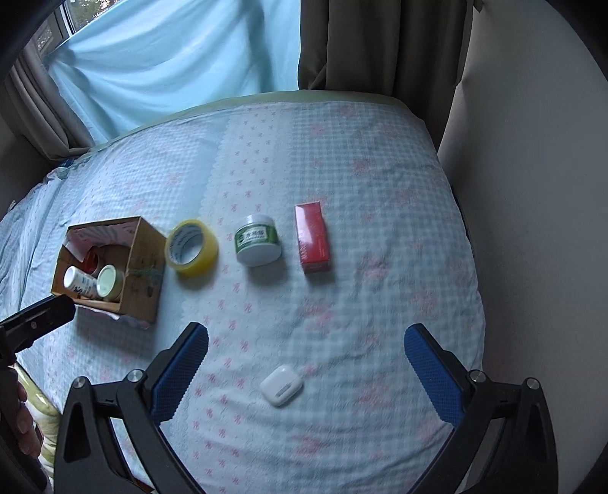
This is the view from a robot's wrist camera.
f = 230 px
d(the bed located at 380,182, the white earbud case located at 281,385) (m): 0.388
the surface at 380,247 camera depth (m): 0.365
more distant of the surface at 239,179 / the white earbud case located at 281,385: surface at 239,179
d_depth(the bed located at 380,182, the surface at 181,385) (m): 0.337
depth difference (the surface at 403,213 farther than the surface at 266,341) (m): 0.054
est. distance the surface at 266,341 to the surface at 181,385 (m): 0.263
